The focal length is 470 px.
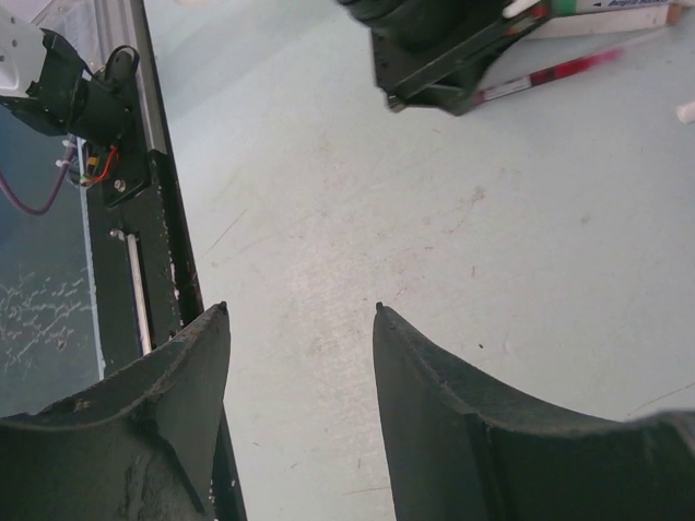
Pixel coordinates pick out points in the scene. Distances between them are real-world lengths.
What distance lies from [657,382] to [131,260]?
1.544 feet

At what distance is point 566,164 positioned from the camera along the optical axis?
1.083ft

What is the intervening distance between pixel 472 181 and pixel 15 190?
0.63 meters

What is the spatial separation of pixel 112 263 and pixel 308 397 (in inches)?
11.35

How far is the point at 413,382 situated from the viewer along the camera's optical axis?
95mm

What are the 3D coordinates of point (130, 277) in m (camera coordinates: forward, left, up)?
(0.493, 0.236, -0.019)

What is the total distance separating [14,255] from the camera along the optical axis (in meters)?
0.60

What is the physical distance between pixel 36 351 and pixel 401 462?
591 mm

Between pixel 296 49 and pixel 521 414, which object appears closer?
pixel 521 414

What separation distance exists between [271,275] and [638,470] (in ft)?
1.28

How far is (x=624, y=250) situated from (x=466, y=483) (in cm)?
28.8

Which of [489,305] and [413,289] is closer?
[489,305]

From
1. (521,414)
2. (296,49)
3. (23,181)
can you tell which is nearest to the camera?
(521,414)

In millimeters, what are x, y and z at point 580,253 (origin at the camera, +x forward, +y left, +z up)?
(317, -149, 4)

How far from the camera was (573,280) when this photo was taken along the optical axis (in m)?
0.32

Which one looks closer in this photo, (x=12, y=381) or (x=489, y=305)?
(x=489, y=305)

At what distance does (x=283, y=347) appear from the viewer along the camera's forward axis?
0.40 meters

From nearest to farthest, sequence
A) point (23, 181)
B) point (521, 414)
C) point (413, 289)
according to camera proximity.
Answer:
point (521, 414), point (413, 289), point (23, 181)

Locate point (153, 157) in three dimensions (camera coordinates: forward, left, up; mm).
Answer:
(512, 219, 116)

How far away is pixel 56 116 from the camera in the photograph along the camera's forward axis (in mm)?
448

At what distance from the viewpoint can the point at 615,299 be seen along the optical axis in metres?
0.30

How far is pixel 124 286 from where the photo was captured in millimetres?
495

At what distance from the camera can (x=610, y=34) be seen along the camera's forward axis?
1.094 feet
